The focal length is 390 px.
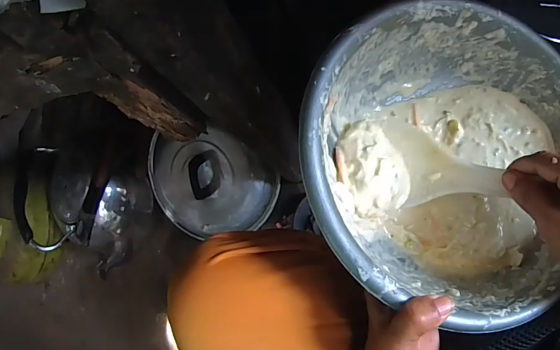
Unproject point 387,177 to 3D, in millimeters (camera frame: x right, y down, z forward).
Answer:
(75, 1, 267)

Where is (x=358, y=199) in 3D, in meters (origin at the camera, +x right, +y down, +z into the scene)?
(0.054, 0.017, 0.268)

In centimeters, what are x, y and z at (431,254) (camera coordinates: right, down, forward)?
(11.5, 6.1, 27.9)

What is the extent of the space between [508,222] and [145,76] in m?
0.304

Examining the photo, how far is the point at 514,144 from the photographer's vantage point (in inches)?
11.25

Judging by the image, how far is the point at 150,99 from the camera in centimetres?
30.5

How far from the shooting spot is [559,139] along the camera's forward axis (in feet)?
0.895

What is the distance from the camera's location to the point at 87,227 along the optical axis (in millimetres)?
581

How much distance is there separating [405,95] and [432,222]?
11.0 cm

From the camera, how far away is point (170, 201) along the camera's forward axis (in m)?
0.666

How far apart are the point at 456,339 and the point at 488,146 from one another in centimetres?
16.1

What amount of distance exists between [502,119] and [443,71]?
67 millimetres

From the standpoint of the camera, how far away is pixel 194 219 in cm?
66.3

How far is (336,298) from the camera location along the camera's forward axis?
27.4 centimetres

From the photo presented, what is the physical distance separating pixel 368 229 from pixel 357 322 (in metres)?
0.071

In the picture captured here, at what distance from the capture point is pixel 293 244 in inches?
11.52

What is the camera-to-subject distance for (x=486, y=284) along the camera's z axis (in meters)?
0.253
